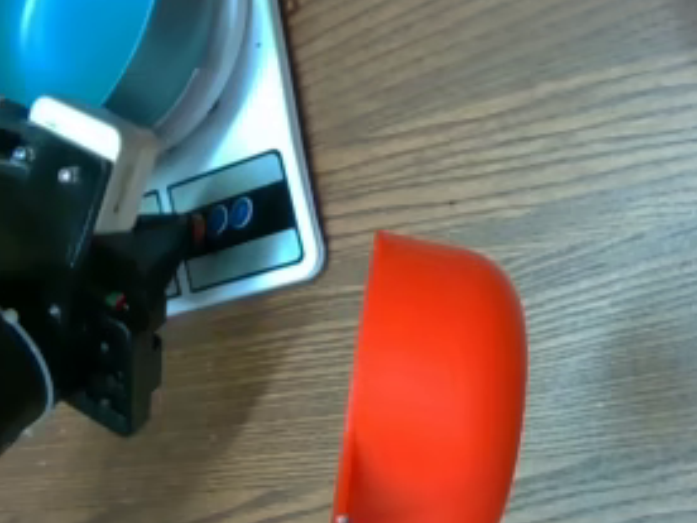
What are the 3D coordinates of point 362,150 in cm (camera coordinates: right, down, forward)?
(0.7, -5.3, 39.8)

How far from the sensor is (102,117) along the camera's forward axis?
297mm

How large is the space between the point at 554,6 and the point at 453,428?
0.951ft

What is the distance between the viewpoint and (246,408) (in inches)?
16.27

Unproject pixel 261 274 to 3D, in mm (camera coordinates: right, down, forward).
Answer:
(-42, 7, 400)

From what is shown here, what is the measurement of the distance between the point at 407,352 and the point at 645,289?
0.241m

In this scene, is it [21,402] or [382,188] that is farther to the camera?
[382,188]

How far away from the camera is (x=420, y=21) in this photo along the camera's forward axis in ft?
1.286

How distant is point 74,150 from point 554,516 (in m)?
0.240

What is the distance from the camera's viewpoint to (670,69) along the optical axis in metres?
0.340

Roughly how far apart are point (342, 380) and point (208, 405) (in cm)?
7.9

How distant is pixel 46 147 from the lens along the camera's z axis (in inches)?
11.55

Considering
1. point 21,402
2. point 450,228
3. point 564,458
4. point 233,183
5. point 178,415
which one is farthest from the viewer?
point 178,415

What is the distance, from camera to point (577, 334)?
345mm

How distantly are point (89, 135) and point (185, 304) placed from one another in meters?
0.143

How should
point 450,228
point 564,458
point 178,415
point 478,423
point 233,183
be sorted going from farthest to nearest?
point 178,415
point 233,183
point 450,228
point 564,458
point 478,423

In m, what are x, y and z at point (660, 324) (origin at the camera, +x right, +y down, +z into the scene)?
(0.127, 0.026, 0.330)

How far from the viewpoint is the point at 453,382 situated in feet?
0.398

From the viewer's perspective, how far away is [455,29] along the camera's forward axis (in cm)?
38.4

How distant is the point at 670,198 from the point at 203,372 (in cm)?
24.2

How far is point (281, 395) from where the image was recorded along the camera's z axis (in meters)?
0.405

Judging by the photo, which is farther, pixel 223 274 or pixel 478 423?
pixel 223 274

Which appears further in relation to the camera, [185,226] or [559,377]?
[185,226]
